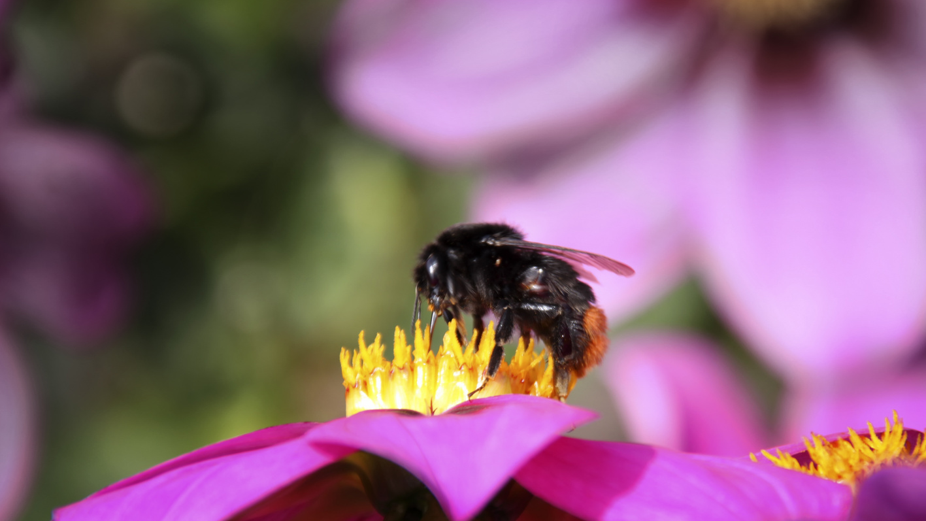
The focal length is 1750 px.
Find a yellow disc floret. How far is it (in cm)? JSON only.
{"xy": [437, 372], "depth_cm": 13.2}
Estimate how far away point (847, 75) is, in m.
0.198
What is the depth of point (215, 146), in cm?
24.1
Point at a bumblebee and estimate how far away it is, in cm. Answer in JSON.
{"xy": [516, 293], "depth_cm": 16.0}
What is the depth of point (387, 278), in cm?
24.3
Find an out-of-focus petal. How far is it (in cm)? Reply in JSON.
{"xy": [814, 212], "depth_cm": 19.1}
